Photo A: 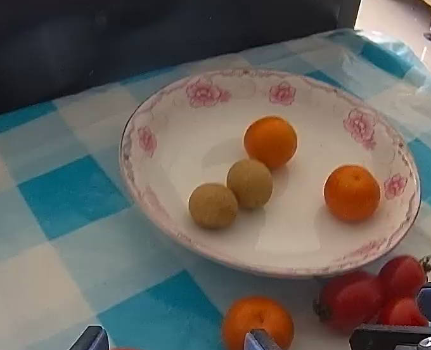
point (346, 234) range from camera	25.8 centimetres
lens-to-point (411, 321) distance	20.6 centimetres
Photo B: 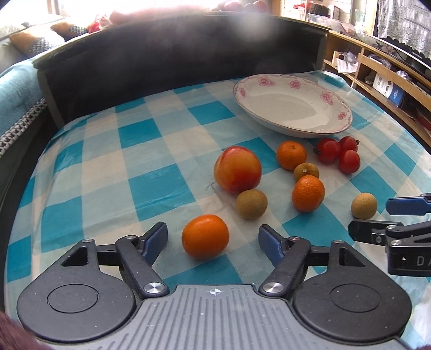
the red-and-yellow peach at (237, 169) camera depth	15.9 centimetres
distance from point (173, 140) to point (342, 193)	20.0 centimetres
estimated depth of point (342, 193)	18.2 centimetres
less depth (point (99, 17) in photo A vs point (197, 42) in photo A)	Point (99, 17) in photo A
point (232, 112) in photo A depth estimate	32.6 centimetres
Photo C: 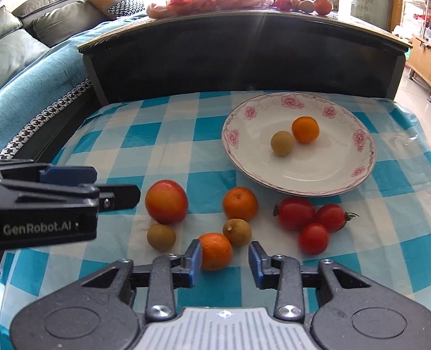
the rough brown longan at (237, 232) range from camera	17.2 centimetres
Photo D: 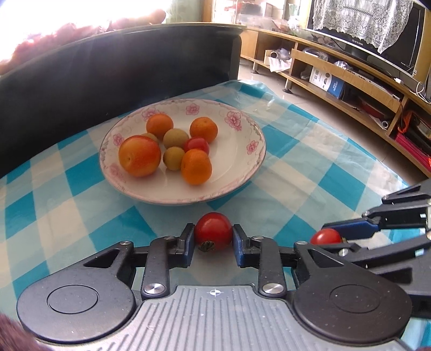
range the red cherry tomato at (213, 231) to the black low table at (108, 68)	26.9 centimetres
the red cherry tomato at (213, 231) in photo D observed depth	13.6 centimetres
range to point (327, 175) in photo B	19.8 centimetres
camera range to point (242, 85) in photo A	33.1 centimetres
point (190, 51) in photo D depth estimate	28.7 centimetres
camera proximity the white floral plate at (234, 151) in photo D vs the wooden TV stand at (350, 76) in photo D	The white floral plate
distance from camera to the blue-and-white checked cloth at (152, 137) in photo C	30.1 centimetres
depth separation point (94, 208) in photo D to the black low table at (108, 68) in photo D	5.5 centimetres
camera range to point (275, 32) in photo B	30.0 centimetres
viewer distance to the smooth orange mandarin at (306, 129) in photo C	23.2 centimetres
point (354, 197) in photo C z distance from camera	19.6 centimetres
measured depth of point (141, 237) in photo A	25.6 centimetres
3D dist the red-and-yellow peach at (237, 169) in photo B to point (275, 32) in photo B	33.2 centimetres
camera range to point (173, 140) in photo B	23.3 centimetres
